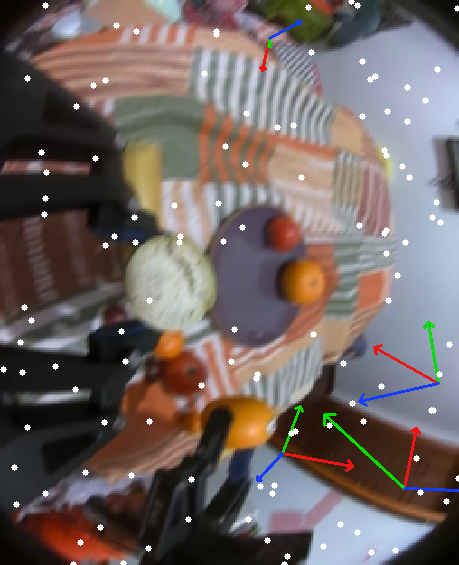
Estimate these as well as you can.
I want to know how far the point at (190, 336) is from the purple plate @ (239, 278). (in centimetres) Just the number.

9.3

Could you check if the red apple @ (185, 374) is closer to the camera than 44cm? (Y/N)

Y

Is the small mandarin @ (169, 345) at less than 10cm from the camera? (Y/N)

N

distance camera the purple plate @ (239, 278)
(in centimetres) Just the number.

27.3

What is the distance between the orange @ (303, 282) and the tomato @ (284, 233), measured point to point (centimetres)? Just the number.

7.3

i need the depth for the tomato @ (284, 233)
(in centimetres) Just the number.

26.7

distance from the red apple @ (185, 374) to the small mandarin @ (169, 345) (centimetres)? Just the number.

3.4

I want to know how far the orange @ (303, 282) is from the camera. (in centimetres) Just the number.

28.8

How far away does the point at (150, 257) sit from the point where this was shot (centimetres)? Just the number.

8.2

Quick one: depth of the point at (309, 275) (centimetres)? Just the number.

29.0

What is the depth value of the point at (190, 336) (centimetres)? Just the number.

23.9

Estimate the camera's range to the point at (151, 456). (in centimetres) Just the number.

22.0

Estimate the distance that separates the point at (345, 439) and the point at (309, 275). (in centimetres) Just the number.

203.2

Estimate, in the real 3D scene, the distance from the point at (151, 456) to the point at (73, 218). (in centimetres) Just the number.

31.1

